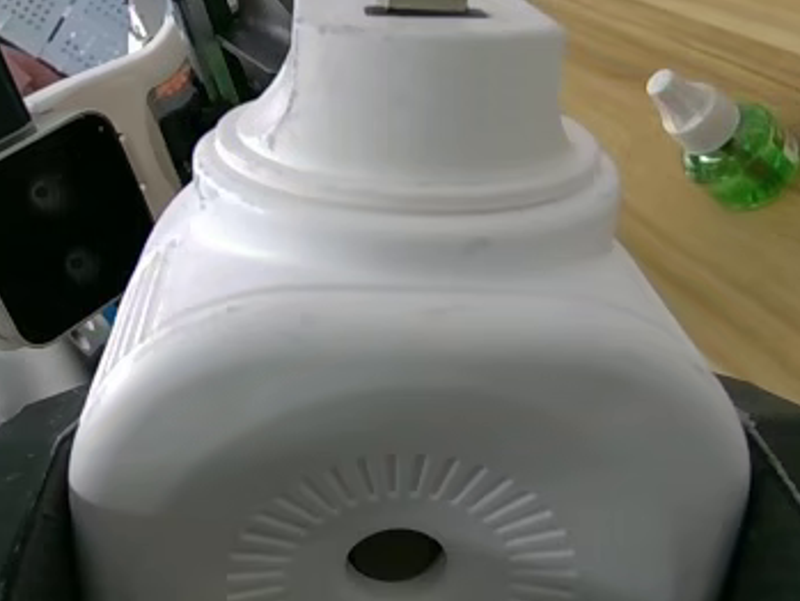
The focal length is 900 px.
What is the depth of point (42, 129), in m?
0.19
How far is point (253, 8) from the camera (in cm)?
20.2
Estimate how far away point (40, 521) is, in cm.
7.0
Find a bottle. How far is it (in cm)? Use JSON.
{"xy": [741, 157], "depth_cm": 39.9}
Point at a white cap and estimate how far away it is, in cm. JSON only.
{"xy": [700, 113], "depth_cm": 39.2}
